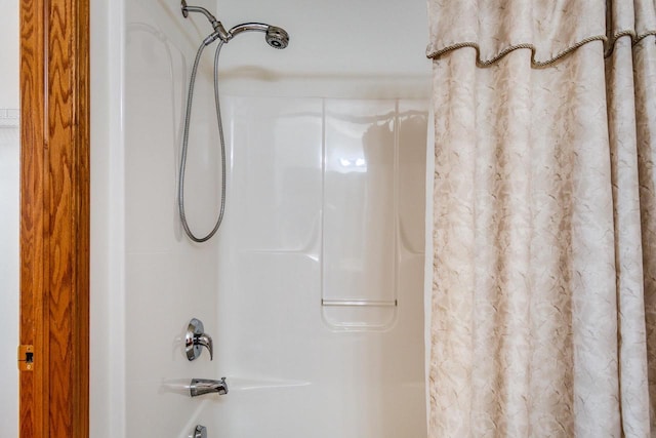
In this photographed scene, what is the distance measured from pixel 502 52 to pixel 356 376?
141 centimetres

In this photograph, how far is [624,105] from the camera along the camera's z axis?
811 mm

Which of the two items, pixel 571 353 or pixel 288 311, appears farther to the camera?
pixel 288 311

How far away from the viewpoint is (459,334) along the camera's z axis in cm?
81

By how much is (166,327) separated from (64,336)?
448 mm

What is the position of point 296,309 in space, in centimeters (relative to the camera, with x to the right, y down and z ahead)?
(-15, 42, 167)

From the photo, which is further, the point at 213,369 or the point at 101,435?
the point at 213,369

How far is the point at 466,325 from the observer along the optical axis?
0.81m

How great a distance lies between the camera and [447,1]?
85cm

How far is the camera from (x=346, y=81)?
1659 mm

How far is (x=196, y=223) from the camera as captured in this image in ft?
4.52

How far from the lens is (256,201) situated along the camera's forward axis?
5.51 feet

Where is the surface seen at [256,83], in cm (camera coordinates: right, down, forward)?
(-33, -63, 166)

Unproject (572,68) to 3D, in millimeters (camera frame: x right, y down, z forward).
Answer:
(572, -353, 841)

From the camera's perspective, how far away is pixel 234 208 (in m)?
1.68

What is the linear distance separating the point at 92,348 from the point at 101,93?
53 centimetres

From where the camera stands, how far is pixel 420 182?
5.42 feet

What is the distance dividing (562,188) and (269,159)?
3.89 ft

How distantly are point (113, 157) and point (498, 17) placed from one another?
0.95m

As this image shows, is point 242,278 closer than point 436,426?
No

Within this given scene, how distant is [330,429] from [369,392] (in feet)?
0.77
